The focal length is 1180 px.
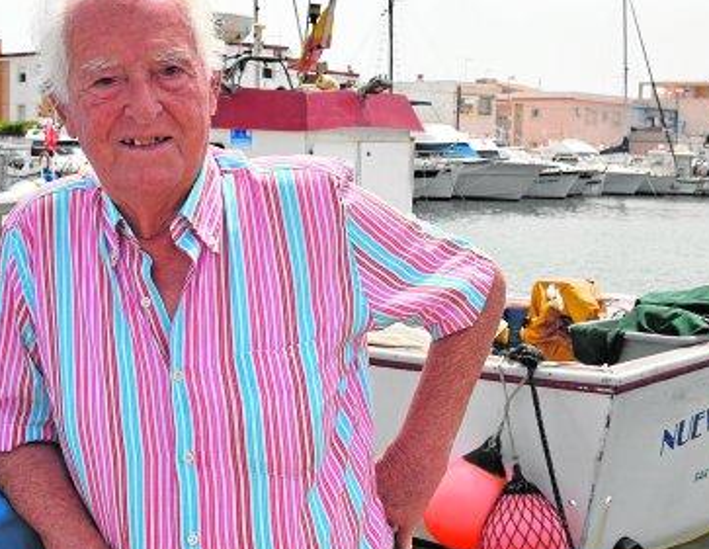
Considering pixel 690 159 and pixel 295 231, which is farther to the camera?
pixel 690 159

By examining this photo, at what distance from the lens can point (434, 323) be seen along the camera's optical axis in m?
2.08

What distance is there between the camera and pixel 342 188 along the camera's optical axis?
2004 millimetres

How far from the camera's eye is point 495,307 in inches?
84.5

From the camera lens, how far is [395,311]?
6.62ft

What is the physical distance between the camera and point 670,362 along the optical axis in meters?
6.54

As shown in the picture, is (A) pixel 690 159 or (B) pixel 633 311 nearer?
(B) pixel 633 311

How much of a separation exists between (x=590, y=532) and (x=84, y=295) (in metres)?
5.04

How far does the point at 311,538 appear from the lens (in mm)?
1885

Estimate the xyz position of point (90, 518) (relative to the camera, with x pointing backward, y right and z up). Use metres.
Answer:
(-1.93, -0.44, -0.40)

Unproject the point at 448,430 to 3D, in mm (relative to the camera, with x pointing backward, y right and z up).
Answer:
(-2197, 173, -289)

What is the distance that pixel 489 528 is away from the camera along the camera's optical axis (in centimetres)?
630

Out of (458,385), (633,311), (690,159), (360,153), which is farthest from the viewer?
(690,159)

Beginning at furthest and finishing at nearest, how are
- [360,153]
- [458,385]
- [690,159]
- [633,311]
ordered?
[690,159] > [360,153] > [633,311] > [458,385]

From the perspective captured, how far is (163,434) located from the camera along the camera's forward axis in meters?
1.83

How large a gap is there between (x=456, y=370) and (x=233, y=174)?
543 millimetres

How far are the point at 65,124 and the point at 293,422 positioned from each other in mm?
667

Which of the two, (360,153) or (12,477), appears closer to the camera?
(12,477)

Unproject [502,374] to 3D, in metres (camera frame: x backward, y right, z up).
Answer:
(-6.39, 0.79, -0.53)

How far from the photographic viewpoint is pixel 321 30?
1443cm

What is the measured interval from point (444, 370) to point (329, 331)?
0.30 meters

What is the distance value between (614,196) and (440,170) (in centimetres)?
1834

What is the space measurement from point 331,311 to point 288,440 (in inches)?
9.2
